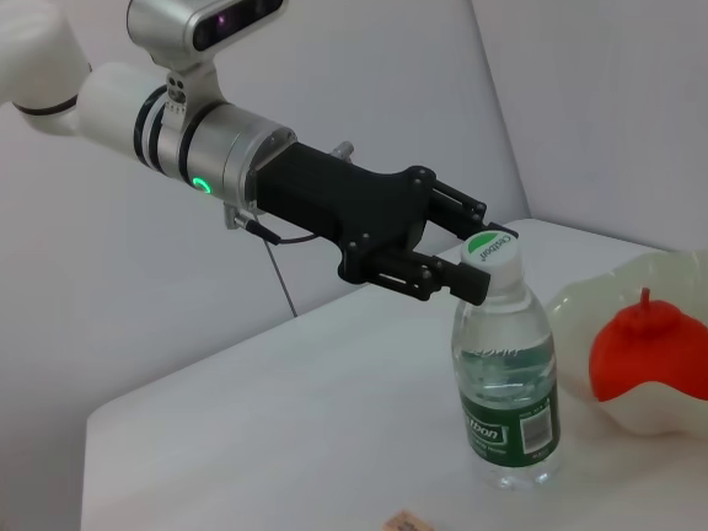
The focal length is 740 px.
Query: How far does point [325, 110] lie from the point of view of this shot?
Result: About 35.2 in
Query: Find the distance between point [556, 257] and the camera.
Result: About 32.4 in
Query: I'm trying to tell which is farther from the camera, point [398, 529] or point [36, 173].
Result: Point [36, 173]
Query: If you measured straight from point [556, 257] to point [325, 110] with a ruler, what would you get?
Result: About 12.7 in
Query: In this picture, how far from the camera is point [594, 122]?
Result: About 30.4 in
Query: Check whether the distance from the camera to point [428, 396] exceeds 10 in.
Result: Yes
